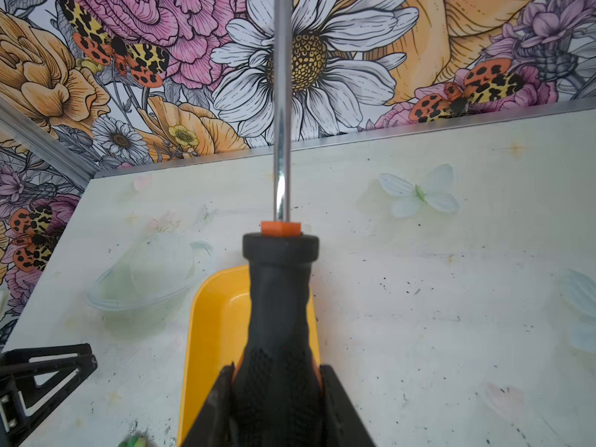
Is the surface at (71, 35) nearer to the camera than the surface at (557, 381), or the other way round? surface at (557, 381)
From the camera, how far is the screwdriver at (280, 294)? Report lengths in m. 0.077
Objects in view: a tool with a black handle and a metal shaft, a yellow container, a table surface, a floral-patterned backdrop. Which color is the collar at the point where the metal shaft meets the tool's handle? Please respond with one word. Orange
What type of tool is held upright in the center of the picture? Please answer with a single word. Screwdriver
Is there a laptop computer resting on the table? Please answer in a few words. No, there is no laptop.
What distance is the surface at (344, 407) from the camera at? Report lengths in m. 0.070
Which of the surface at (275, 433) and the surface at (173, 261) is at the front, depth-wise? surface at (275, 433)
